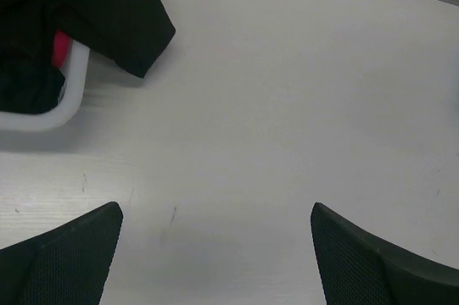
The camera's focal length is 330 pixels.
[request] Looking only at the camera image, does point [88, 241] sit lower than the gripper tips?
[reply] Yes.
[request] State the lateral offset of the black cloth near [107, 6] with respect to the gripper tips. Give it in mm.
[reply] Left by 102 millimeters.
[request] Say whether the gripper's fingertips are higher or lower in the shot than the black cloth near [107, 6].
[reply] Lower.
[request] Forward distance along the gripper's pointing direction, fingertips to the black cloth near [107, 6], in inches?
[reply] Approx. 8 inches.
